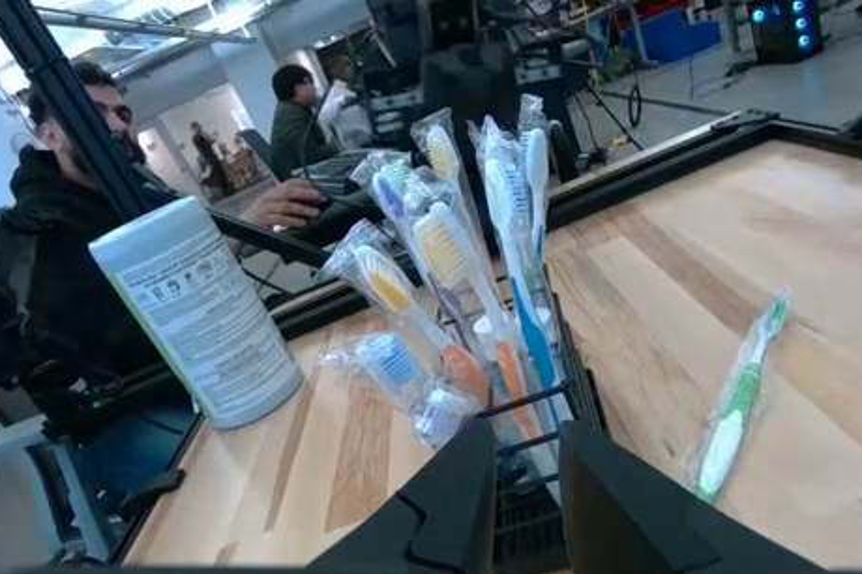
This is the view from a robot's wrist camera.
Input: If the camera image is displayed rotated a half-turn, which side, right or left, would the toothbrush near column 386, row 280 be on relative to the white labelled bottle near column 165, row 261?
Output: left
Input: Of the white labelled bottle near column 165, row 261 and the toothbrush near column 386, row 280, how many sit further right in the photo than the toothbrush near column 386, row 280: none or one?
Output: none
